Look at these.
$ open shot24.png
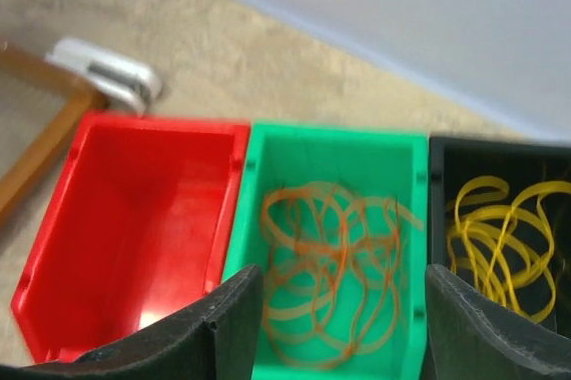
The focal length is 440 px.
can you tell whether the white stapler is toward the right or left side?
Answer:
left
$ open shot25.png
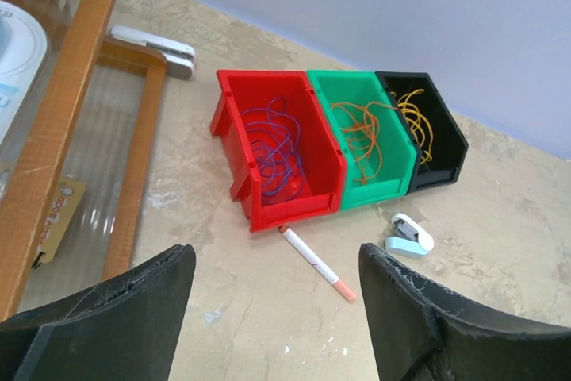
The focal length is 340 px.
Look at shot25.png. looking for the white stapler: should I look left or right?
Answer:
right
